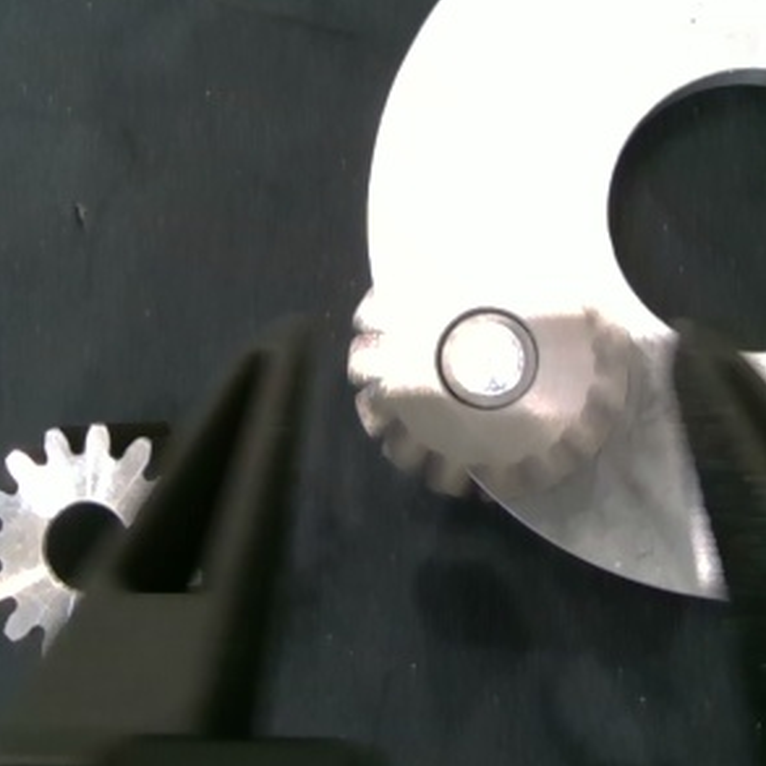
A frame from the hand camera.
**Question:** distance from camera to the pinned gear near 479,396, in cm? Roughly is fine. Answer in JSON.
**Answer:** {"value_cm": 12}

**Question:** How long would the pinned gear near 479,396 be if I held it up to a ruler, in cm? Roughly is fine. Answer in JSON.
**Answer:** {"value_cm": 4}

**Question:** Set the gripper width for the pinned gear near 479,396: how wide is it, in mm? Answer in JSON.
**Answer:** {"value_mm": 25}

